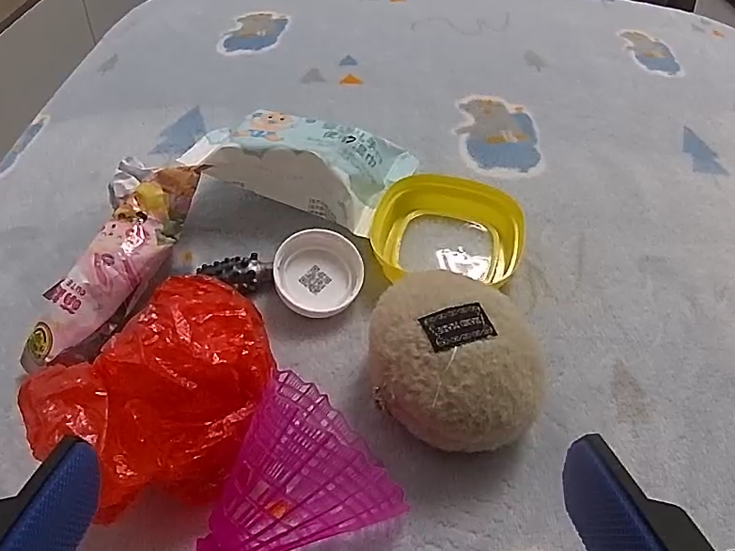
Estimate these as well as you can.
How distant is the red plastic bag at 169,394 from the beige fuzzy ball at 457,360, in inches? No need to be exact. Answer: 4
